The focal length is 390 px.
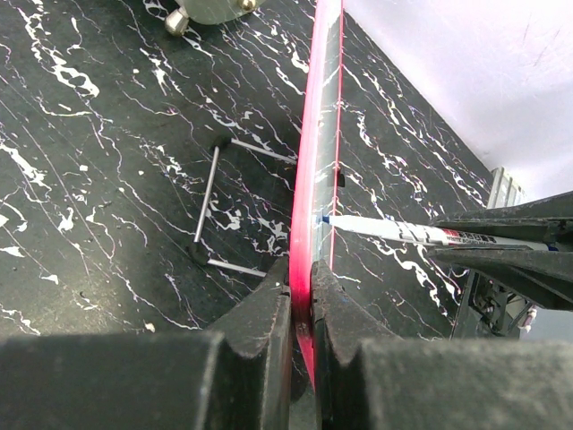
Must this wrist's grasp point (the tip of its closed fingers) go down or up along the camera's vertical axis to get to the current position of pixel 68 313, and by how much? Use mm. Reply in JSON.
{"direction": "down", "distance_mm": 56}

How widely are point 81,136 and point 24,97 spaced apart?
0.181ft

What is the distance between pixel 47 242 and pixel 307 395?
0.27 metres

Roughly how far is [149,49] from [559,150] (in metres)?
0.74

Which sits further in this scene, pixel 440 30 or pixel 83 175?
pixel 440 30

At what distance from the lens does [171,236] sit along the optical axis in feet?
1.21

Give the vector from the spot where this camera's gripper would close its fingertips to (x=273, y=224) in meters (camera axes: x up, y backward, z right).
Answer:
(0.009, -0.285, -0.020)

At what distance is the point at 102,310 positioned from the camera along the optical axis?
312 mm

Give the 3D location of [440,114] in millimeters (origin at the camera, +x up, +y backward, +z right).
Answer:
(206, -775, 315)

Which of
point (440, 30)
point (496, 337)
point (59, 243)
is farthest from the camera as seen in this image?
point (440, 30)

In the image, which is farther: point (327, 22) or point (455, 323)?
point (455, 323)

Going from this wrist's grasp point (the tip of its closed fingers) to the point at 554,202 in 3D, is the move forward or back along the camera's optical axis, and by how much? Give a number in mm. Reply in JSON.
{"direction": "forward", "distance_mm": 24}

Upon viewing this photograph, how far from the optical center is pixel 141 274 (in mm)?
339

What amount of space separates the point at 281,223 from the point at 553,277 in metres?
0.29

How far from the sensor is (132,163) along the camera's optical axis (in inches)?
14.82

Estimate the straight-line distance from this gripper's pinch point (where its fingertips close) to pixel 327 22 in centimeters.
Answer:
10.0

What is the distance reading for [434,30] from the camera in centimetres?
70.8

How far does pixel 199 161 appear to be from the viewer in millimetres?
417

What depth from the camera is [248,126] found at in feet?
1.56

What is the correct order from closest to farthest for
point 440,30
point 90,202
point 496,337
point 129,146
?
point 90,202 < point 129,146 < point 496,337 < point 440,30

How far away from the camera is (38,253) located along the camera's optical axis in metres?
0.31

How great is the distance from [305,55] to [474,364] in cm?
62.8

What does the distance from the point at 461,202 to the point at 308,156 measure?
61.7cm

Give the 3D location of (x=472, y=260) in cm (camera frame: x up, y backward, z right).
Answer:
(-2.3, -19.0, 9.4)

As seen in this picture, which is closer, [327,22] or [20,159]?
[327,22]

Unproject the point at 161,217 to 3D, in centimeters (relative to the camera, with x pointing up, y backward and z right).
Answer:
(-0.2, -37.0, -11.7)

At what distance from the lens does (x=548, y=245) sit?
19.4cm
